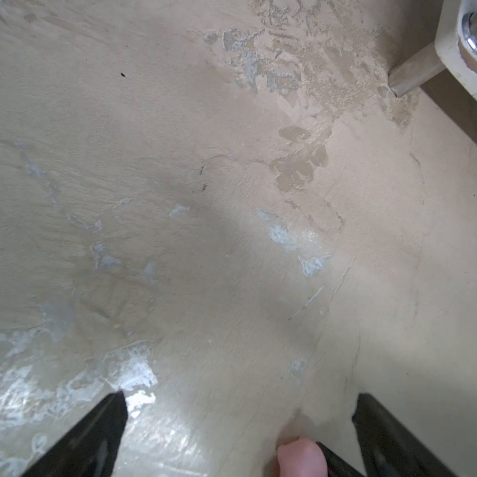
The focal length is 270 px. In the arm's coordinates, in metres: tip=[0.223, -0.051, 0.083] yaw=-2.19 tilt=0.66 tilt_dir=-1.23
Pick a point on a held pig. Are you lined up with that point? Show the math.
Held pig: at (299, 454)
Spot straight below the gripper: (187, 327)
Error right in the picture ≈ 0.066 m
Error up in the picture ≈ -0.074 m
Picture right, in the arm's axes = (cos(yaw), sin(yaw)) = (cos(-2.19), sin(-2.19)) = (-0.580, -0.814)
Picture up, in the arm's axes = (-sin(yaw), cos(yaw)) = (0.814, -0.580)
Move = error right · picture right + error up · picture up = 0.066 · (-0.580, -0.814) + (-0.074) · (0.814, -0.580) = (-0.099, -0.011) m
Target = tip + move = (0.223, -0.051) + (-0.099, -0.011) = (0.124, -0.062) m
Distance to move = √((-0.099)² + (-0.011)²) = 0.100 m
Lined up (within 0.02 m)? 0.100 ≥ 0.02, so no
